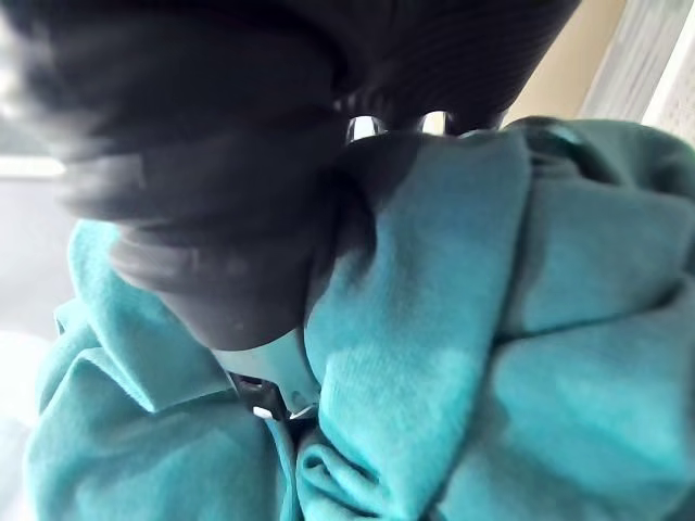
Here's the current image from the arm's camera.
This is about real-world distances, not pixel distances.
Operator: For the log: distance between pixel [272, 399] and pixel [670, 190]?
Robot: Looks like 8.6 centimeters.
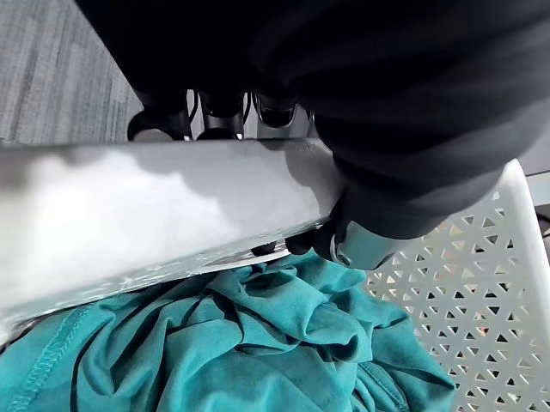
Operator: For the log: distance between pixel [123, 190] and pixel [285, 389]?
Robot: Looks like 11.2 centimeters.
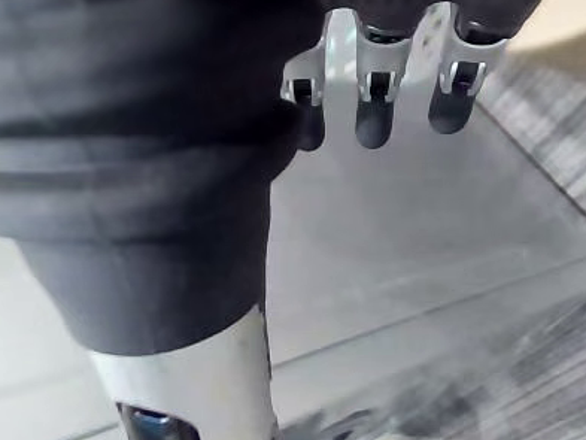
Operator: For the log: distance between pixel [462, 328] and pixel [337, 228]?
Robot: Looks like 12.3 centimeters.
